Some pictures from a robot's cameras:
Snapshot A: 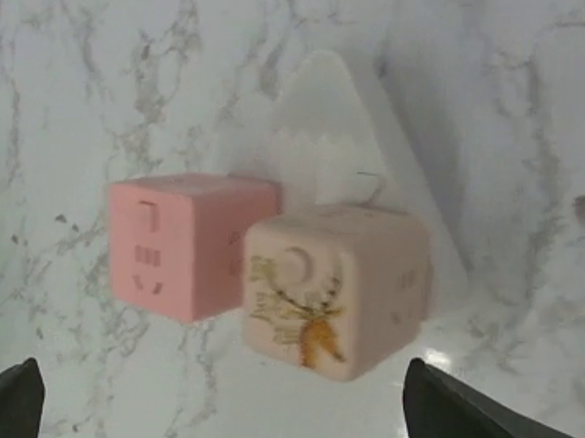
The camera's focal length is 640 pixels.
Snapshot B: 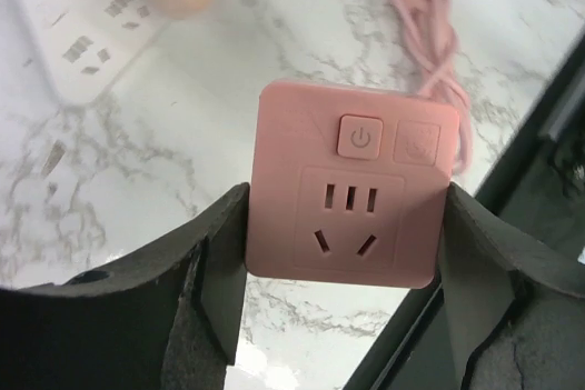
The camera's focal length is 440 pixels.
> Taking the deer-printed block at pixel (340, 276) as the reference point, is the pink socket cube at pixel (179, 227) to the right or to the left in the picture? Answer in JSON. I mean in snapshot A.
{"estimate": "left"}
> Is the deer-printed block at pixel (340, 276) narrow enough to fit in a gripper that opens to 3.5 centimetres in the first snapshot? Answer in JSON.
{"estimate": false}
